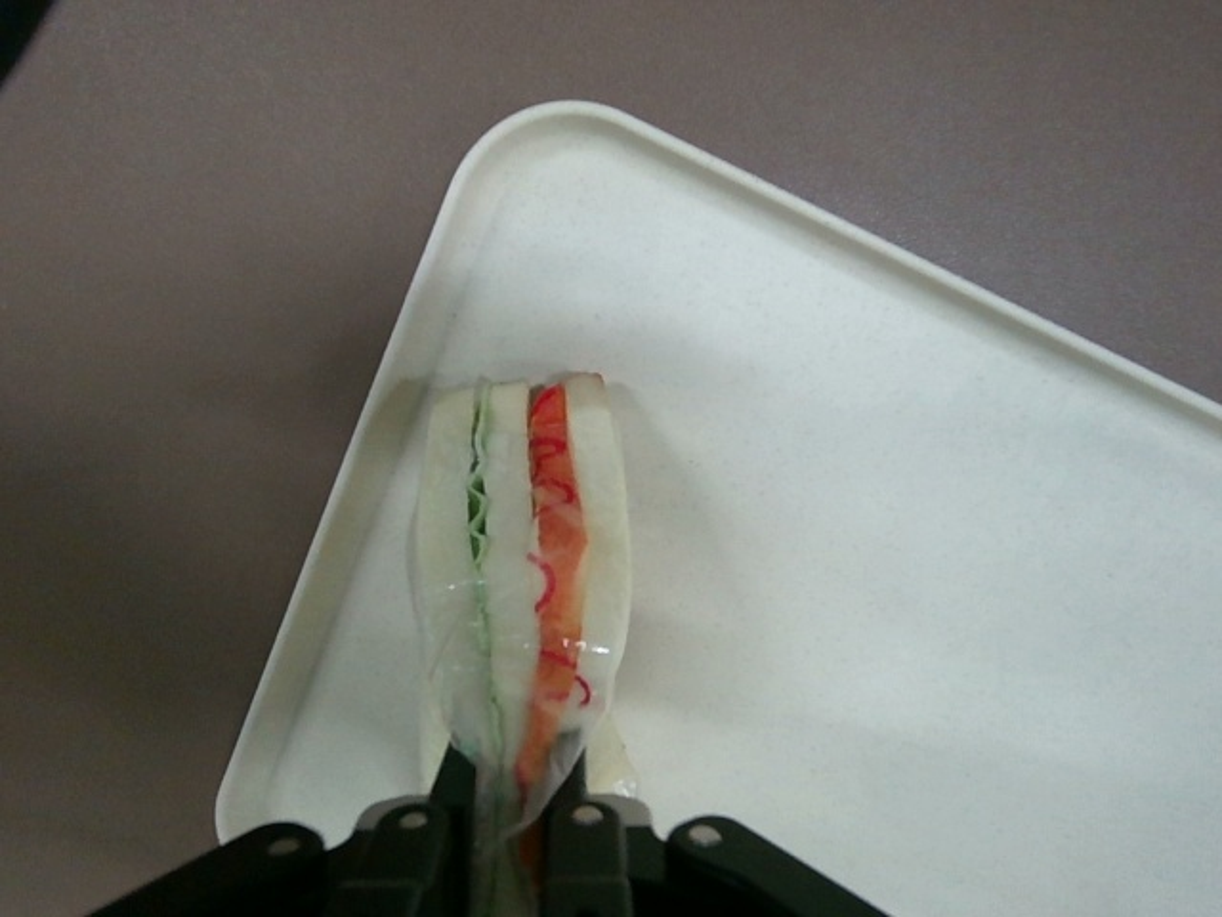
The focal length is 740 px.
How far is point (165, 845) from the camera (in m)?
0.255
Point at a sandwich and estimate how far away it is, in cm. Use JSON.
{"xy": [526, 572], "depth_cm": 15.1}
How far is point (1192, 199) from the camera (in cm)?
19.1
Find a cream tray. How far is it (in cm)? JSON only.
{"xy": [915, 572], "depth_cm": 21.6}
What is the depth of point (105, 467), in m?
0.229
